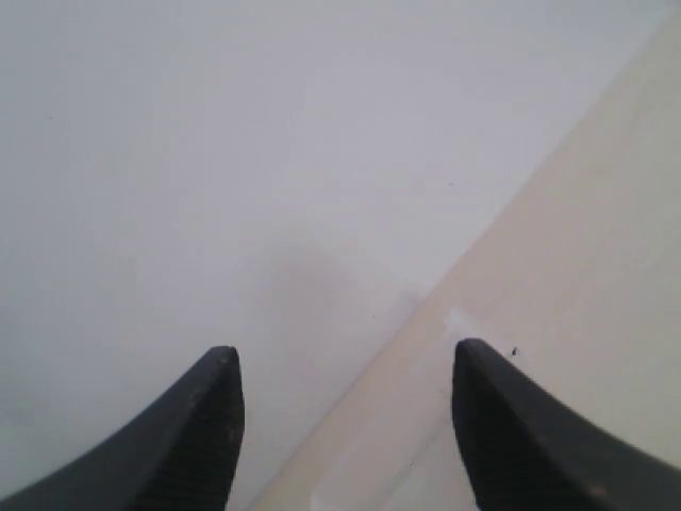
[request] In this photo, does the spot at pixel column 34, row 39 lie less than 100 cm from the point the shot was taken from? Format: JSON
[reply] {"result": true}
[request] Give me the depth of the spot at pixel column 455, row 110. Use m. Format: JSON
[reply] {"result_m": 0.626}
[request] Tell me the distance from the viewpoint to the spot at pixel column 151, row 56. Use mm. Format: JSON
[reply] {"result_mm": 583}
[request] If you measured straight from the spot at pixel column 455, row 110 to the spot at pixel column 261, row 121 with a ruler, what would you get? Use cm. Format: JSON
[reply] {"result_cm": 23.1}
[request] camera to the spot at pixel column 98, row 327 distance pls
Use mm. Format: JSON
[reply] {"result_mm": 675}
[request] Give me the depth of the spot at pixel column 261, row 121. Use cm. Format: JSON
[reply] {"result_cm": 60.9}
